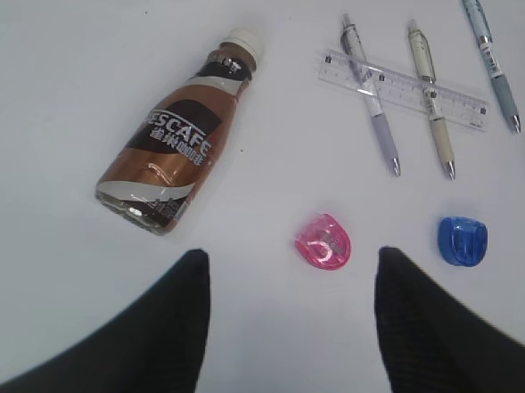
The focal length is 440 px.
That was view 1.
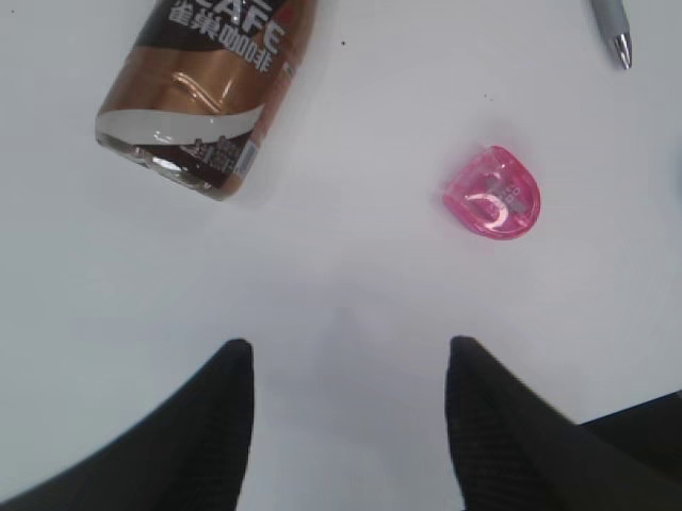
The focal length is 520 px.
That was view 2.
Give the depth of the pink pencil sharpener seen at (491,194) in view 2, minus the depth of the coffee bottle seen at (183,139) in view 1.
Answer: -4.5 centimeters
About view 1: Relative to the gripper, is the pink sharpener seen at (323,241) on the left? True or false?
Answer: false
